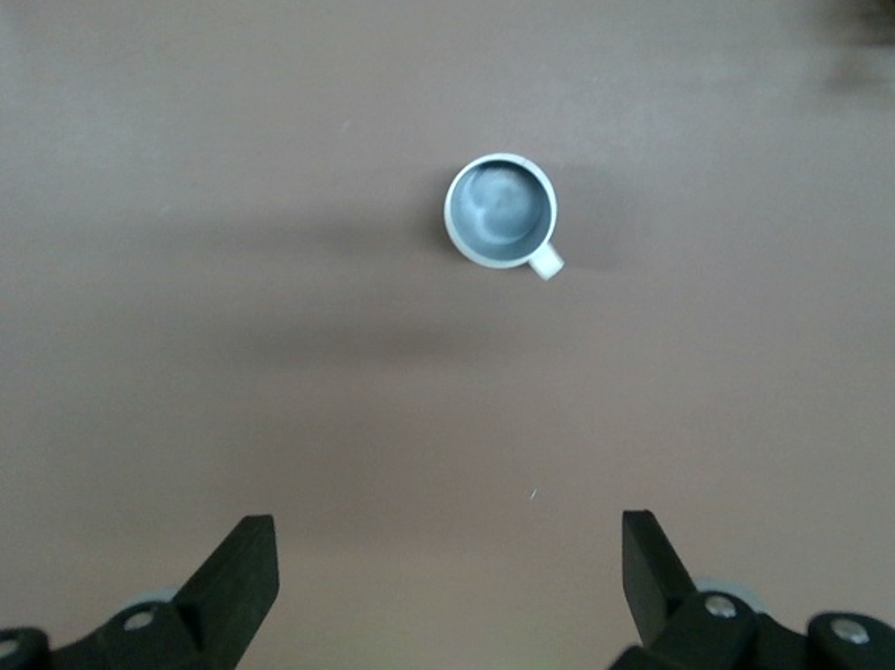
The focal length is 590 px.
The distance separating the cup at pixel 502,202 from the fingertips is 39cm.
